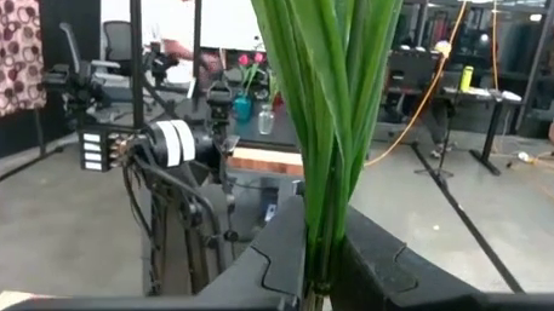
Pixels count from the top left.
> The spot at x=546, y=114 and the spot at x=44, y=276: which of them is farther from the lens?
the spot at x=546, y=114
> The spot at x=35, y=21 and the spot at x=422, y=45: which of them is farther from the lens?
the spot at x=422, y=45
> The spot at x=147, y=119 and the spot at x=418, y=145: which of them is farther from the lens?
the spot at x=418, y=145
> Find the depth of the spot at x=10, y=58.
3.12 m
